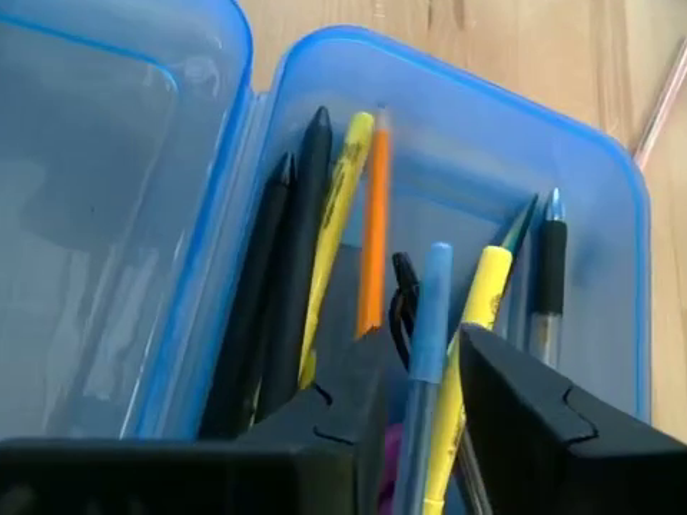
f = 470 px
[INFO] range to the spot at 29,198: 13.4 cm
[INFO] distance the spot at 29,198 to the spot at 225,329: 6.6 cm
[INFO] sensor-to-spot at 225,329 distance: 13.9 cm
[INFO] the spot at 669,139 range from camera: 23.6 cm
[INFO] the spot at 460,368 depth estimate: 9.4 cm
